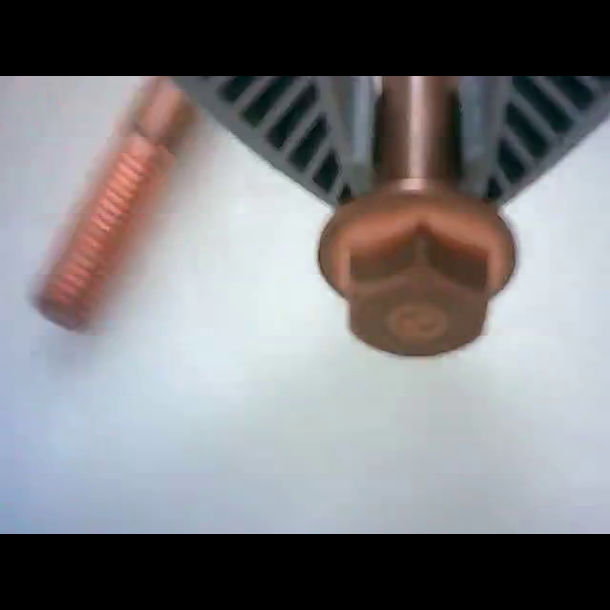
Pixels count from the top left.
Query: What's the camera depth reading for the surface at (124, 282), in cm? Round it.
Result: 15 cm
